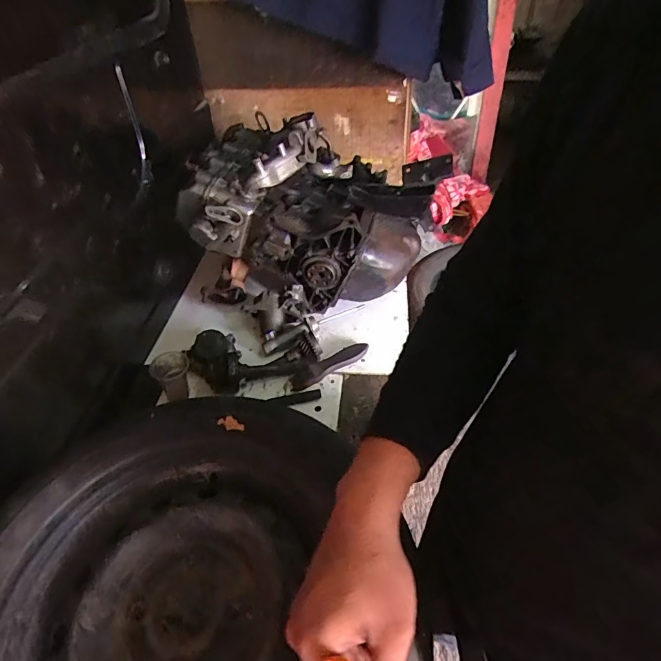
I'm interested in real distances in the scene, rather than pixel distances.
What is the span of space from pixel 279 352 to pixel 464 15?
818 mm

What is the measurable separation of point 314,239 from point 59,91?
494mm

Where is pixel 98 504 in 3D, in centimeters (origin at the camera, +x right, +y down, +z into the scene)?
(-29.6, 22.2, 54.8)

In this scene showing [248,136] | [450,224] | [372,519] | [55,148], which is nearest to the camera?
[372,519]

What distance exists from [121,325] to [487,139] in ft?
6.683

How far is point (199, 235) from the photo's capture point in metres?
0.833

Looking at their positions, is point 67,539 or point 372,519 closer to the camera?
point 372,519

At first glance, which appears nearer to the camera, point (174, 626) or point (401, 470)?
point (401, 470)

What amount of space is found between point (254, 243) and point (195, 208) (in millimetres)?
131

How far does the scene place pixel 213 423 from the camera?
59.6cm

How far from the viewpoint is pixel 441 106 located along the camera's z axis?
2173 mm

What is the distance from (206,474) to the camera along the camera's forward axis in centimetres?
60.8

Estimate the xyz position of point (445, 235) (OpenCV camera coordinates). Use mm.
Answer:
(557, -457, 2077)

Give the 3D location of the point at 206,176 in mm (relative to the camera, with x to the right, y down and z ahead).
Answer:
(-241, -298, 833)

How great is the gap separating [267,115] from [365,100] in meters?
0.246

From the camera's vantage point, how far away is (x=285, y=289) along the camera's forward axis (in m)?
0.935

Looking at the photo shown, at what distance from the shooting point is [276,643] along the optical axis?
0.455m

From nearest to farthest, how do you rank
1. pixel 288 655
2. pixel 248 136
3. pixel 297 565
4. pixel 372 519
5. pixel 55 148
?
pixel 372 519, pixel 288 655, pixel 297 565, pixel 55 148, pixel 248 136

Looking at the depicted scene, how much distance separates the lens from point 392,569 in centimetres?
28.9

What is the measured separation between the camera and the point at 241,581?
1.663 ft

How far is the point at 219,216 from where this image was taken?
802 millimetres

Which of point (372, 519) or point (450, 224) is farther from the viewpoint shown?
point (450, 224)

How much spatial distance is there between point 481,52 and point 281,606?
1.121 metres
